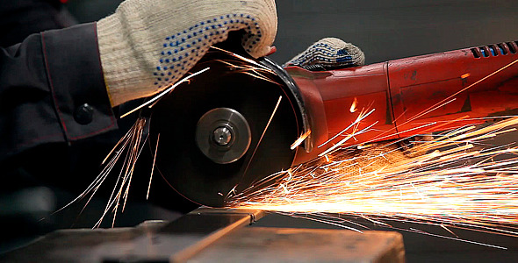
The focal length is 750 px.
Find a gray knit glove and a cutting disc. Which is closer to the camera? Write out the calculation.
Gray knit glove: pixel (328, 55), depth ≈ 70.3 cm
Cutting disc: pixel (224, 130), depth ≈ 61.4 cm
Depths: 61.4 < 70.3
Closer to the camera: cutting disc
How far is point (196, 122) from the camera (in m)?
0.625
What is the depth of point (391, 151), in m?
0.719
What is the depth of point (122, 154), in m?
0.693
